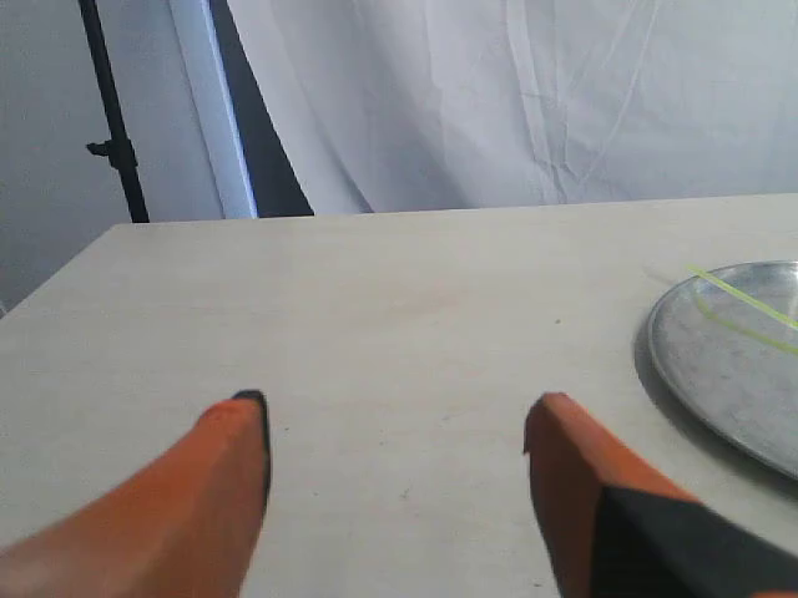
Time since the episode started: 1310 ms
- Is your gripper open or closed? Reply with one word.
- Open
- How far ahead of the fingertips, along the approach axis, is the stick located at (x=742, y=295)?
- 32.5 centimetres
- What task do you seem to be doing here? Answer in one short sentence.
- I seem to be about to pick up the thin yellow-green stick from the round metal tray.
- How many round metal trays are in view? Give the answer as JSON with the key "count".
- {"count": 1}
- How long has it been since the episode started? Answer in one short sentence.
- It has been 1310 ms since the episode started.
